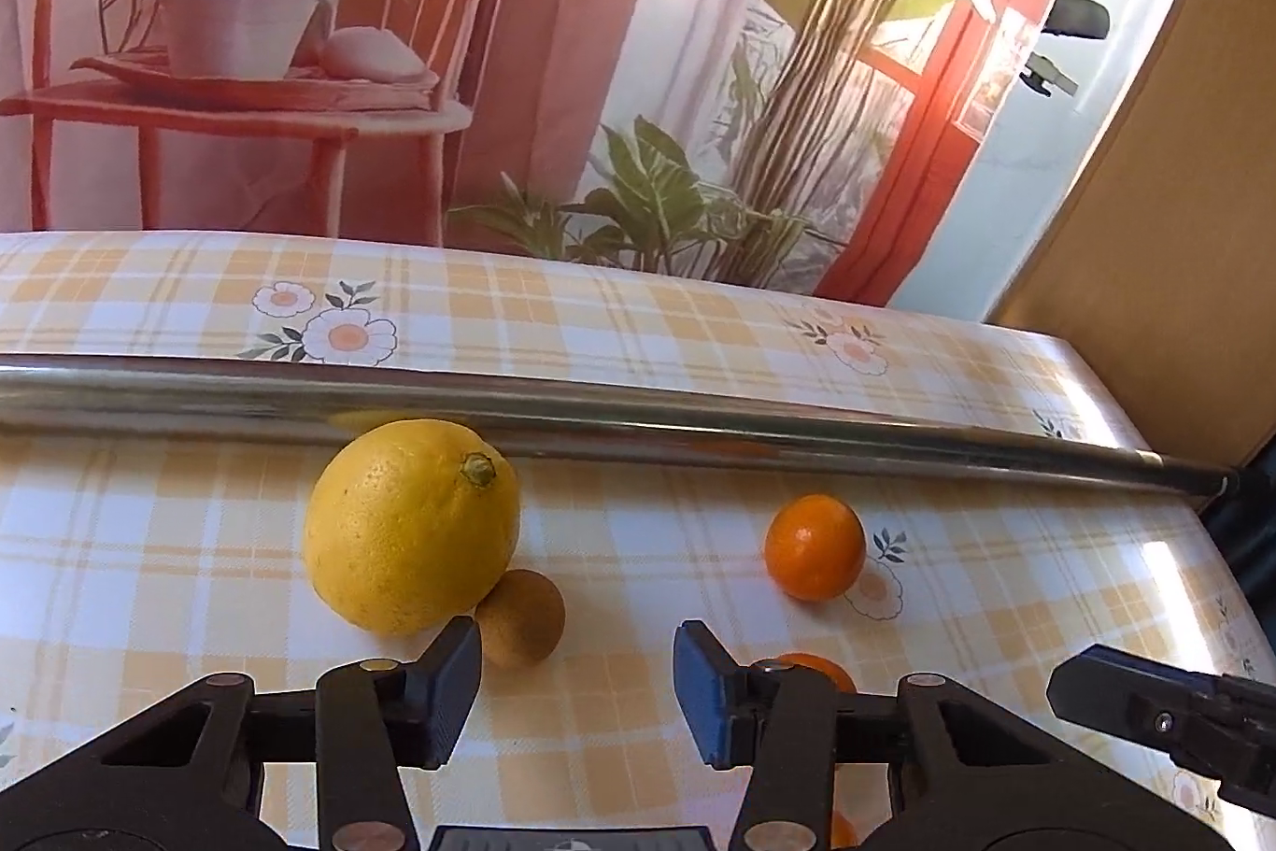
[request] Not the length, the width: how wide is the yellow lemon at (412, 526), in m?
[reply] 0.051
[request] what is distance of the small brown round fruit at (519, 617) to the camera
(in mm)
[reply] 184
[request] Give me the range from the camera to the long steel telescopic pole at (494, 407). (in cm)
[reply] 23.1
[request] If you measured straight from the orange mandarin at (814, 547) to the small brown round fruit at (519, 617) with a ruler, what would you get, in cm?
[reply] 10.3
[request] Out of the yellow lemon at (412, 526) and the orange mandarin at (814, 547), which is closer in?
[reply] yellow lemon
